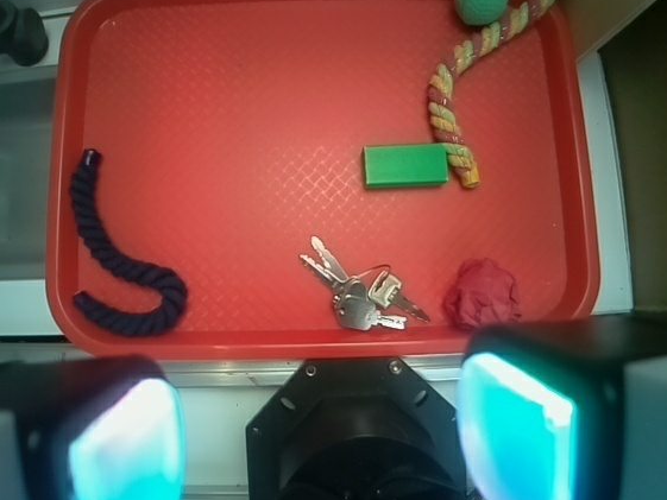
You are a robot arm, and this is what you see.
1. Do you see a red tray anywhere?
Yes
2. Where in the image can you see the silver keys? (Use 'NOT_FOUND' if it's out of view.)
x=358, y=293
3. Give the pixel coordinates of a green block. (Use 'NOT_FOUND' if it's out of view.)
x=406, y=166
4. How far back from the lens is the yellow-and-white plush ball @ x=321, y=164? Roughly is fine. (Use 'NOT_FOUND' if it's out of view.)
NOT_FOUND
